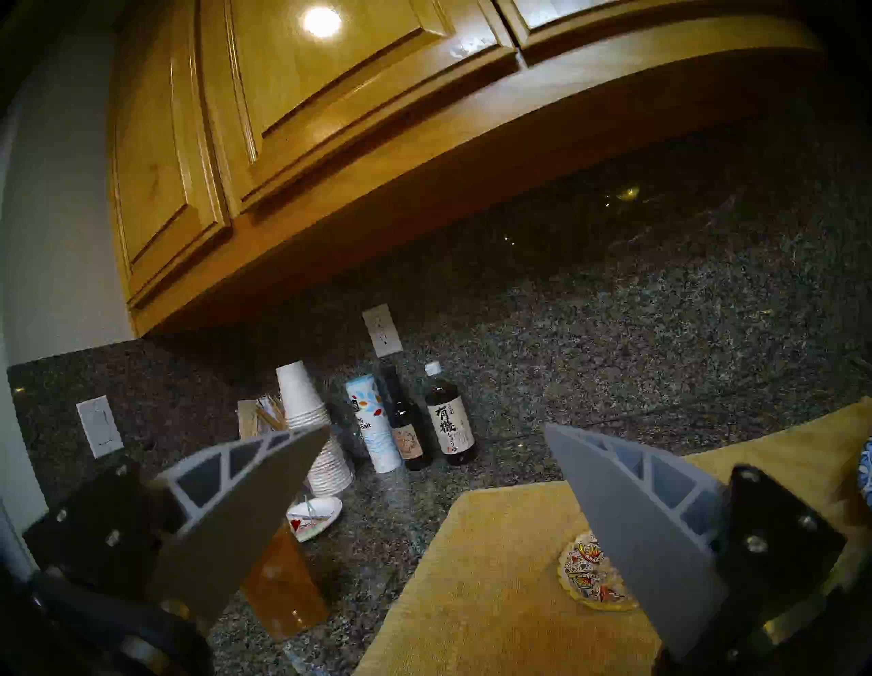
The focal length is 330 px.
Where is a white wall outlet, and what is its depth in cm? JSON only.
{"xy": [376, 318], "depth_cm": 73.6}
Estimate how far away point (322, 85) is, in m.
0.363
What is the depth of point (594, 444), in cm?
8.8
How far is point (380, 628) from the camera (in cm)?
29.6
